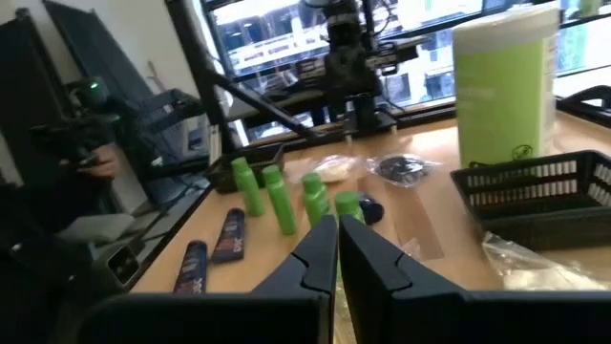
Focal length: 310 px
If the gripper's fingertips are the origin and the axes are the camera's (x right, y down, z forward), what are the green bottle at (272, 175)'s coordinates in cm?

(-6.3, -1.4, 30.4)

